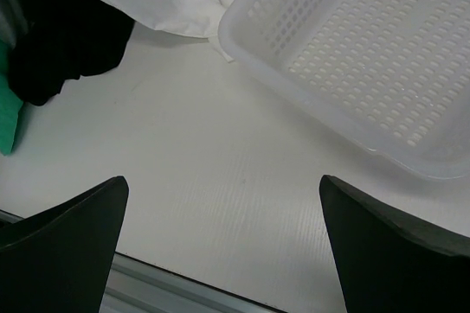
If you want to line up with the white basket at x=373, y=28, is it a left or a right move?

That's right.

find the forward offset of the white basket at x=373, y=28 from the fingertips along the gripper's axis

Around 0.274 m forward.

